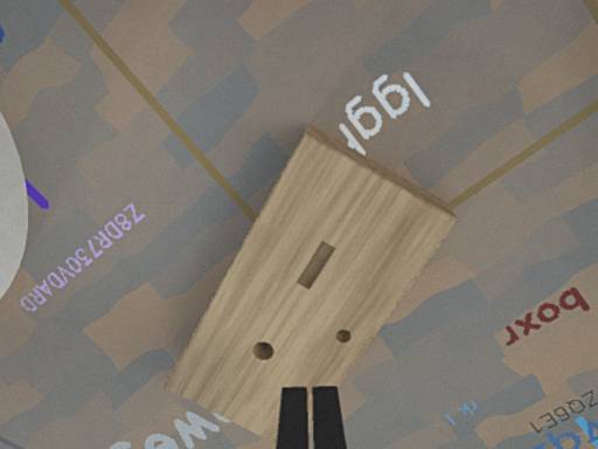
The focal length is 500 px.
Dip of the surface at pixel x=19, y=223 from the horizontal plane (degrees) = 81
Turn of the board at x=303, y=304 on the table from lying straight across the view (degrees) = 61
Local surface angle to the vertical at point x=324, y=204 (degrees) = 90
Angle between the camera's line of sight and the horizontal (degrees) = 70
